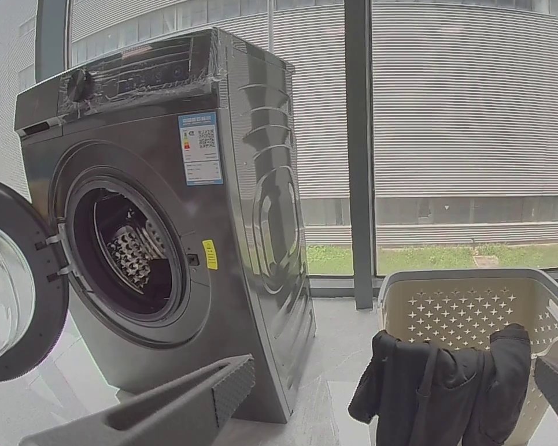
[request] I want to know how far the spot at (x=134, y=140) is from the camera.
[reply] 0.524 m
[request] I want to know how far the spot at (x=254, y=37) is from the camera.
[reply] 1.004 m
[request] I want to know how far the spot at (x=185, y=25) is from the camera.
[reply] 1.096 m
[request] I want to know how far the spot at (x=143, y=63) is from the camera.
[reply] 0.473 m
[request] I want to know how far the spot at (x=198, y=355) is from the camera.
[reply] 0.670 m
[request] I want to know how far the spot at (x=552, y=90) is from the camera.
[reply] 0.687 m
